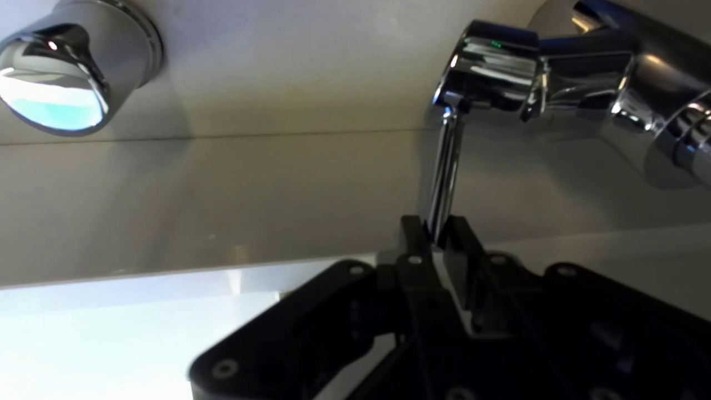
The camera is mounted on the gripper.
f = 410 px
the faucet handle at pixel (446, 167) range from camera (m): 0.167
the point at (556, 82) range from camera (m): 0.165
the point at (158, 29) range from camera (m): 0.199
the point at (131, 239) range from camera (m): 0.182
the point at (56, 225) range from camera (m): 0.185
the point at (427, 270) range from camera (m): 0.123
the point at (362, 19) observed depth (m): 0.210
